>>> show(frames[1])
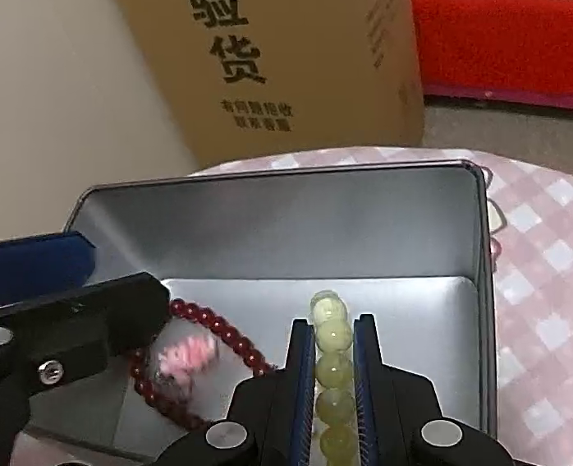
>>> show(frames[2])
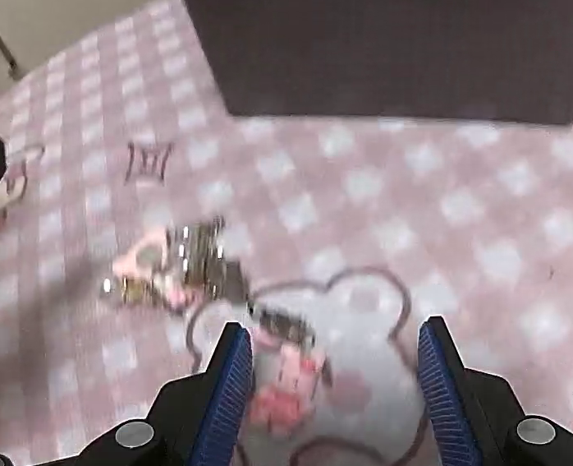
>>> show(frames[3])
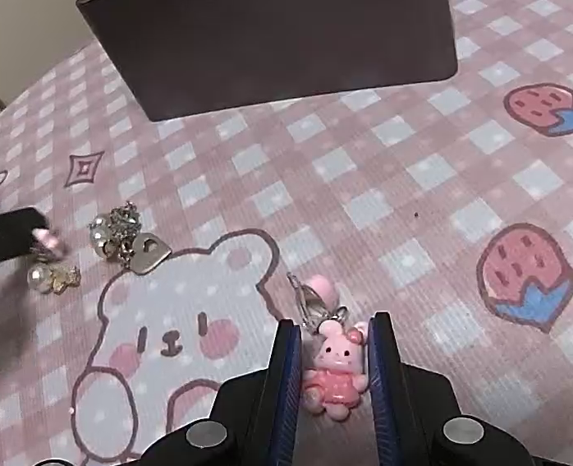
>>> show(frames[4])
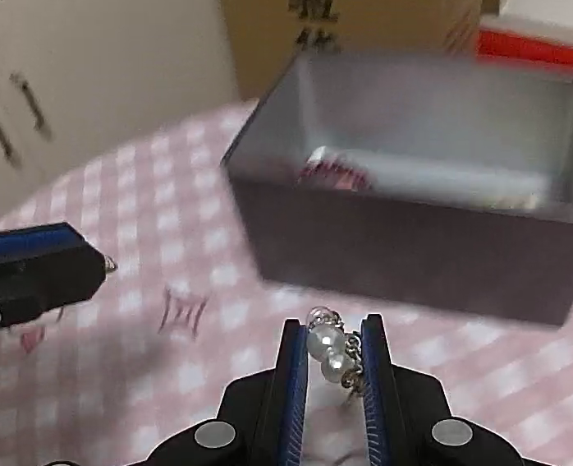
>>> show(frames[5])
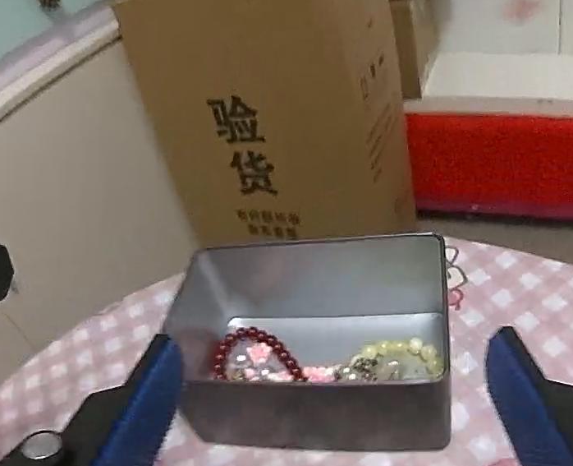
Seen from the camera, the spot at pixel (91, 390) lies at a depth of 12.8 in.
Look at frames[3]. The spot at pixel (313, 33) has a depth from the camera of 7.0 in.
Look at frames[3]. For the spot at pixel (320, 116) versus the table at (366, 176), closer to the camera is the table at (366, 176).
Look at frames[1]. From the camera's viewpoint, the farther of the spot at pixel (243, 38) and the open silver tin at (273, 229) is the spot at pixel (243, 38).
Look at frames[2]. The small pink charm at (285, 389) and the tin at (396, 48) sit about 4.5 in from each other.
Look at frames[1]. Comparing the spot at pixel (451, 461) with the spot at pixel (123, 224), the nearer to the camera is the spot at pixel (451, 461).
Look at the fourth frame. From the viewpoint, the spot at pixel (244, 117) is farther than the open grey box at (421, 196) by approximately 6.6 in.
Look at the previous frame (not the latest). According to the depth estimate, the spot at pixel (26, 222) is 11.8 in from the camera.
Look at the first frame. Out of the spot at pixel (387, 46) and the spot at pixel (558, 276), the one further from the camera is the spot at pixel (387, 46).
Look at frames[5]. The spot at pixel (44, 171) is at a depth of 32.7 in.
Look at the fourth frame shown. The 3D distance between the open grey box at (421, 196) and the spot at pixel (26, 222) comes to 9.9 in.
